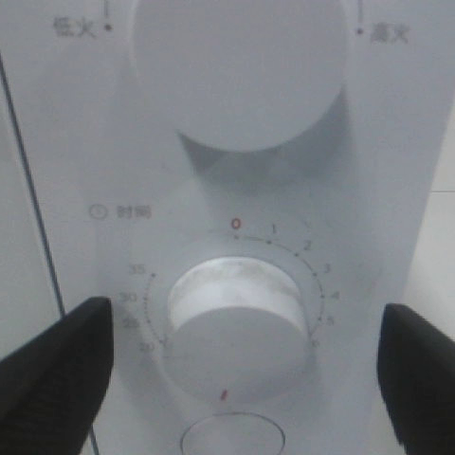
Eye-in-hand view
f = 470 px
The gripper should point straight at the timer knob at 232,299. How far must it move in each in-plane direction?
Adjust 0.5 centimeters to the left and 1.5 centimeters up.

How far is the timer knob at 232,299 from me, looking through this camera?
Depth: 10.8 centimeters.

